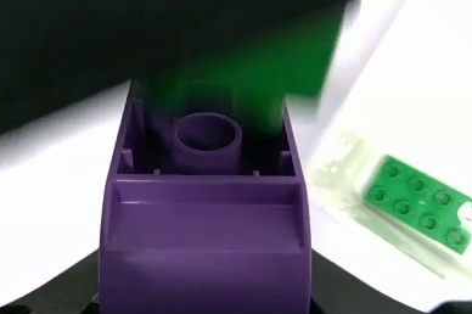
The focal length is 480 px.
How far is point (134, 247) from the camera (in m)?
0.07
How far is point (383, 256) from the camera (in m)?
0.30
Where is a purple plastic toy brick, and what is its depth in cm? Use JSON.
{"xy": [206, 254], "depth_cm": 7.1}
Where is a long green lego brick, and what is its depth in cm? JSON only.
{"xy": [405, 194], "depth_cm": 28.4}
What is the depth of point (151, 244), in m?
0.07
